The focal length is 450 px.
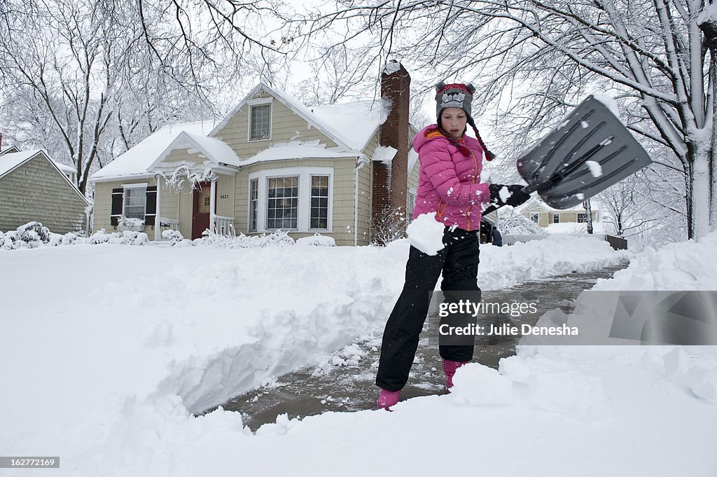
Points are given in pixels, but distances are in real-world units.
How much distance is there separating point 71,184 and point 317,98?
43.4 ft

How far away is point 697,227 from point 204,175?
12.2 m

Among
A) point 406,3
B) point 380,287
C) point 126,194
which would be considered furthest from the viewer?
point 126,194

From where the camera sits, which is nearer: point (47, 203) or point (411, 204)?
point (411, 204)

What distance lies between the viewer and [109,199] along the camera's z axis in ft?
57.3

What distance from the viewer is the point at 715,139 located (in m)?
6.74

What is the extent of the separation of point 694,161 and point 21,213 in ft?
77.7

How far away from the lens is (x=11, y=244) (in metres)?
12.0

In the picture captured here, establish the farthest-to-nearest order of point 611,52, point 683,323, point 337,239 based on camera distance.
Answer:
point 337,239, point 611,52, point 683,323

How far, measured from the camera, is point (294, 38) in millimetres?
6473

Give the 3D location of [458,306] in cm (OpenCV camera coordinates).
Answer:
(61, 41, 273)

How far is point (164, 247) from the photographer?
11586mm

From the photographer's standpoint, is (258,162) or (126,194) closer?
(258,162)

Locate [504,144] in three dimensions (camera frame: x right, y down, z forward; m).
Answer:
(3.39, -2.18, 10.41)

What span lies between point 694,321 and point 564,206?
1.13 metres

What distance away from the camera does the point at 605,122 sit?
8.55 ft

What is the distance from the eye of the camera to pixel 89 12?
6.60 m

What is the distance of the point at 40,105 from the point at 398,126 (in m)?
23.3

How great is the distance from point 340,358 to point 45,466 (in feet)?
7.21

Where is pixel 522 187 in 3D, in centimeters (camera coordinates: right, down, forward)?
(92, -29, 253)

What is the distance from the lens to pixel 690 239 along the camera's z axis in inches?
280

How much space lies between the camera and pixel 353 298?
4.77 m
